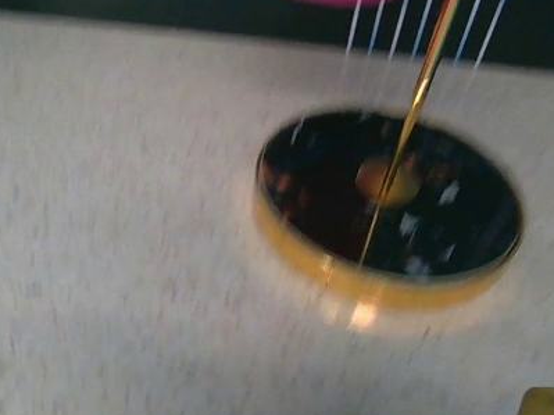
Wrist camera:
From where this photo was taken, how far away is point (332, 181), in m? I'd estimate 0.315m.
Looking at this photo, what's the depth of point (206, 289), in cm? Somewhere near 27.4cm.
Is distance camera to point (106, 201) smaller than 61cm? yes
